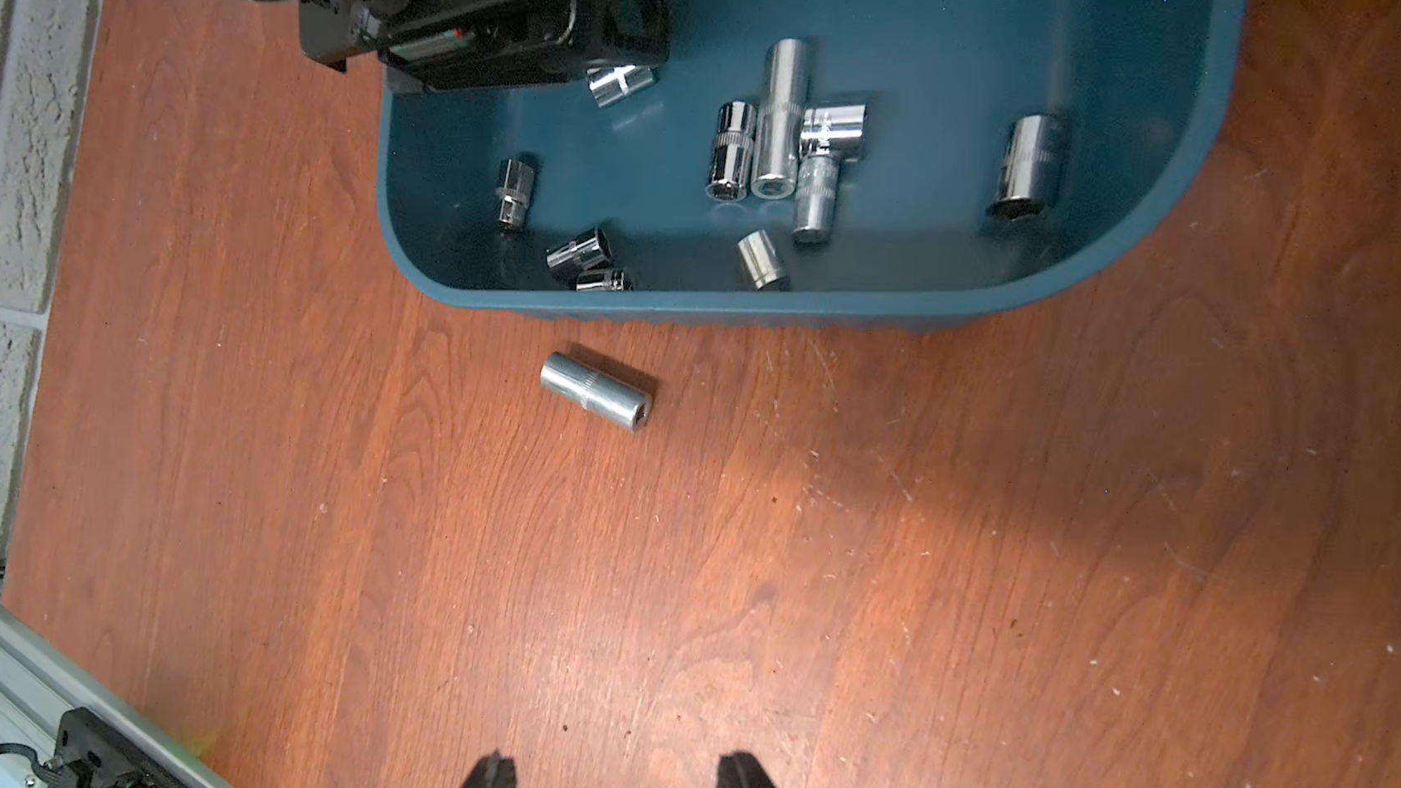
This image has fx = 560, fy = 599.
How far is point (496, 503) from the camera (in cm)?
26.4
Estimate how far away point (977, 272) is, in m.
0.191
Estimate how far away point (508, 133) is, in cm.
26.1
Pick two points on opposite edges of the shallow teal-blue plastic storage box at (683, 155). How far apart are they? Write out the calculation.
True span ≈ 24.1 cm
Edge pixels: (381, 155), (1203, 155)
Span in pixels = 1203 − 381 = 822 px
